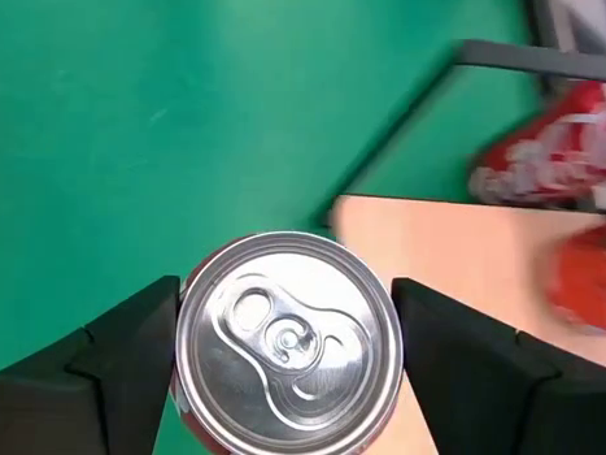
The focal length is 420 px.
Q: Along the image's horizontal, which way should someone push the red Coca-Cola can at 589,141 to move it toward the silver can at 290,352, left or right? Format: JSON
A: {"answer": "left"}
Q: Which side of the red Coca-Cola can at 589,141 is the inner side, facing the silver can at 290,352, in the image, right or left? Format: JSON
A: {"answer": "left"}
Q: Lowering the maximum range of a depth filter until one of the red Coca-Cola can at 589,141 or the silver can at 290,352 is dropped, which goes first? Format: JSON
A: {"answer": "the red Coca-Cola can"}
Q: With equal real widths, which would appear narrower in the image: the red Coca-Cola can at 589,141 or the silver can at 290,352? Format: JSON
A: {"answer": "the red Coca-Cola can"}
